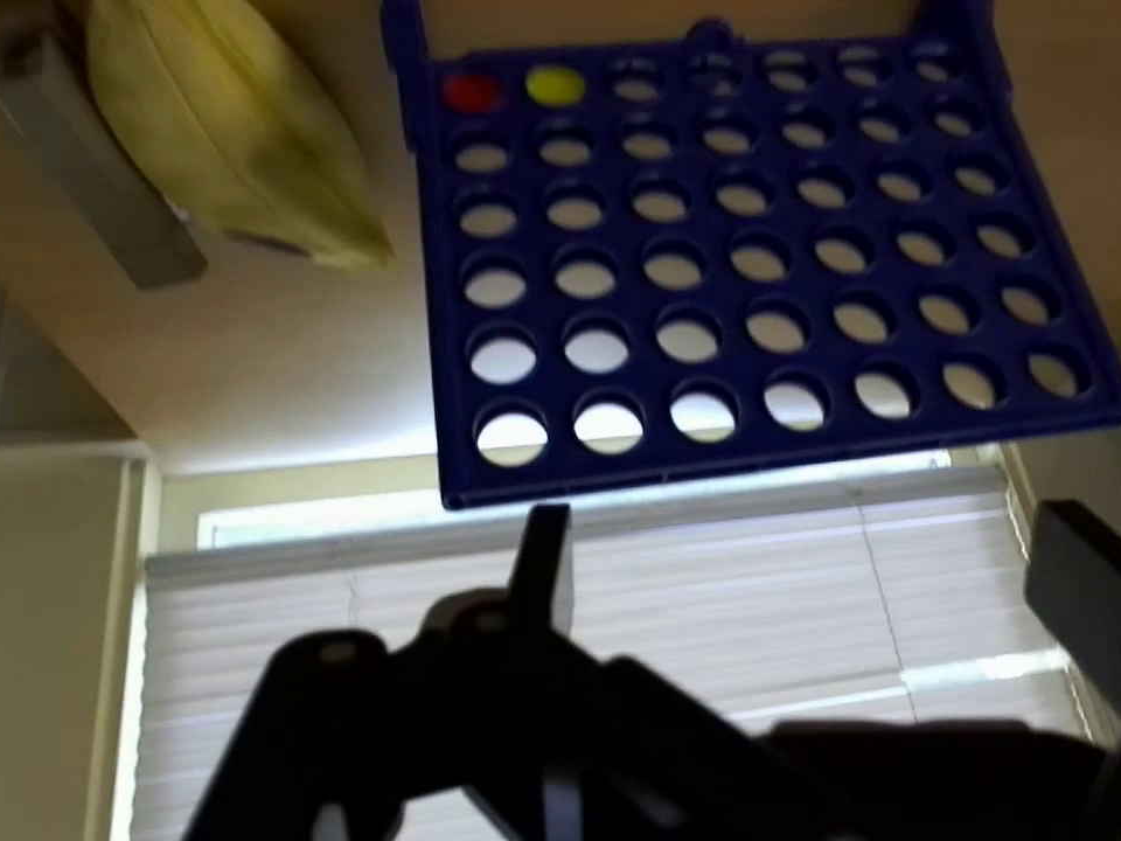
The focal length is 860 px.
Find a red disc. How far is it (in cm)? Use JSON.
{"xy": [473, 90], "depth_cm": 36.4}
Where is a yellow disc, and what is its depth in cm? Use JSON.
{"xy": [556, 84], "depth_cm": 36.9}
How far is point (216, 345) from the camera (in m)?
0.60
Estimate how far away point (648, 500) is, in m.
0.87
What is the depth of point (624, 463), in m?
0.29
